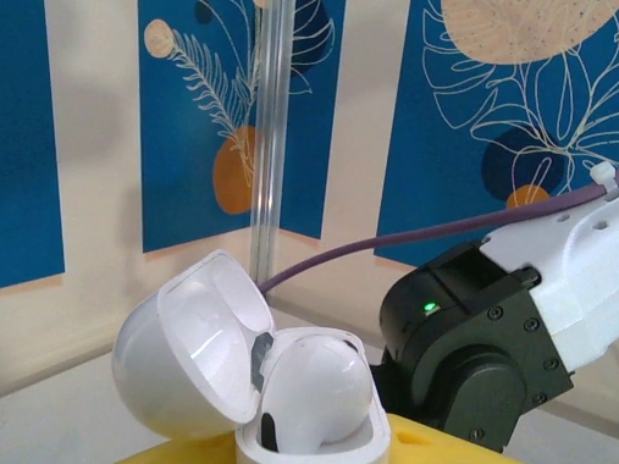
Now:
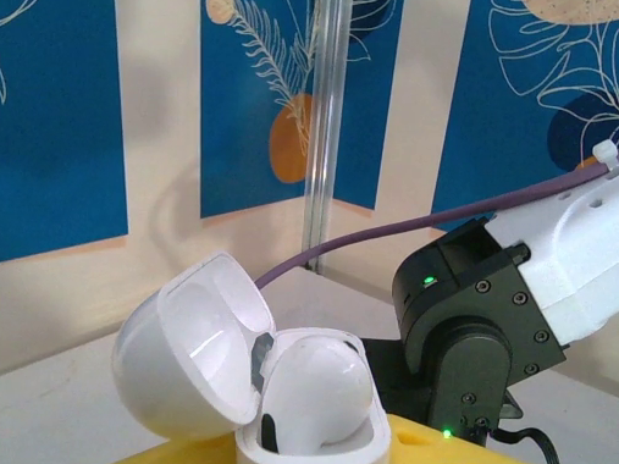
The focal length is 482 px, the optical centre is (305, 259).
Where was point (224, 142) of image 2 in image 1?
[166, 175]
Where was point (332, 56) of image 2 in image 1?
[274, 89]
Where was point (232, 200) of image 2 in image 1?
[176, 234]
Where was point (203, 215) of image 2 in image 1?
[146, 248]
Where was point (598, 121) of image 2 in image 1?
[527, 153]
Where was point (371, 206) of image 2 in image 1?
[317, 236]
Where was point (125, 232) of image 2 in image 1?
[61, 270]
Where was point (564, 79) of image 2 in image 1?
[494, 114]
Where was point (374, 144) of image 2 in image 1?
[318, 175]
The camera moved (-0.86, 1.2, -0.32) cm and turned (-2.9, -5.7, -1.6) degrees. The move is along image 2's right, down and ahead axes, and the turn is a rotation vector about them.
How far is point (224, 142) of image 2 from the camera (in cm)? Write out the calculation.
In image 1: (166, 175)
Lens distortion: small
Without the rotation = (166, 175) rotated by (2.9, 5.7, 1.6) degrees = (218, 149)
Disparity in y = 149 − 142 = 7 px, too small to triangulate
Depth ≈ 75.3 cm
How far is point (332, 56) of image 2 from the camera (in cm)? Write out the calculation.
In image 1: (274, 89)
Lens distortion: small
Without the rotation = (274, 89) rotated by (2.9, 5.7, 1.6) degrees = (327, 61)
Disparity in x = 327 − 332 = -5 px, too small to triangulate
Depth ≈ 84.6 cm
